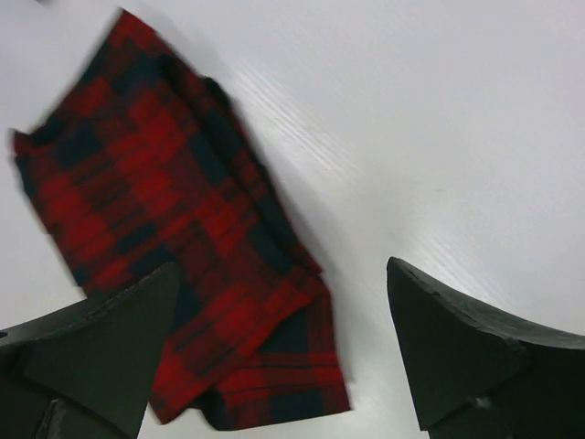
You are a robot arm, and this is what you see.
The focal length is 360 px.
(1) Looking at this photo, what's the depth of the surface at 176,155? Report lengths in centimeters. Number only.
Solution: 28.6
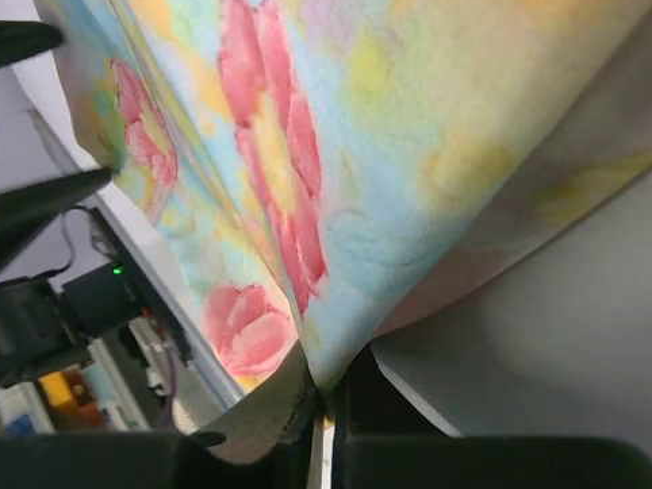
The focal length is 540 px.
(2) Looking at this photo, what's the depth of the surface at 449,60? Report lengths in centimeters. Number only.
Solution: 6.0
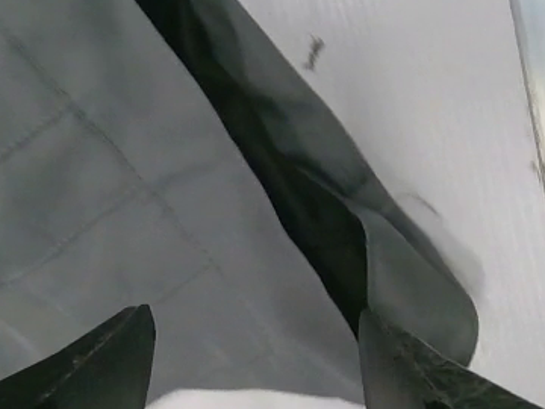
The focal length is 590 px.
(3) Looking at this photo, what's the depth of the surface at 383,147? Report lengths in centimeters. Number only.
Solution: 22.8
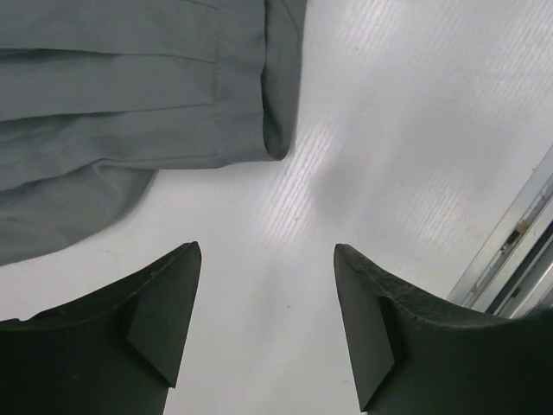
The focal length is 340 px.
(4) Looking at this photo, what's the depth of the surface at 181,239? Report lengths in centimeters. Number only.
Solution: 31.5
